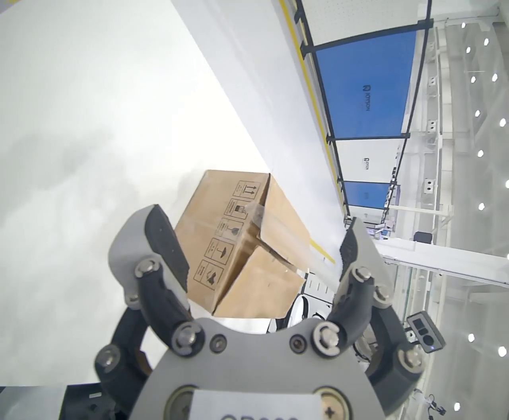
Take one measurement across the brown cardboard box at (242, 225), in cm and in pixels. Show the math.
True size ≈ 24.9 cm
Opposite edges: (237, 317), (245, 172)
Size in the image = sqrt((245 - 237)^2 + (317 - 172)^2) = 145 px
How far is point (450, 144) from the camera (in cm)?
491.2
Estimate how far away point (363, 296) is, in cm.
7.4
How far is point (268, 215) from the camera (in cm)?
32.2
